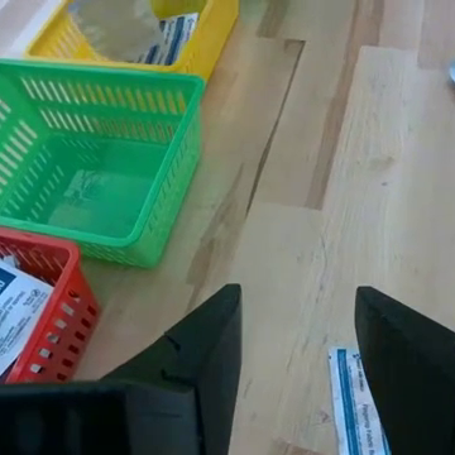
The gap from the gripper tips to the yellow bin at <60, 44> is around 27.5 centimetres.
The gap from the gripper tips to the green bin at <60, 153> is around 25.5 centimetres.
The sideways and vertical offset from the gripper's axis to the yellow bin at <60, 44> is 15.3 centimetres to the left and 8.1 centimetres up.
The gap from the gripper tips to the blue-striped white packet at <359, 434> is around 11.3 centimetres.
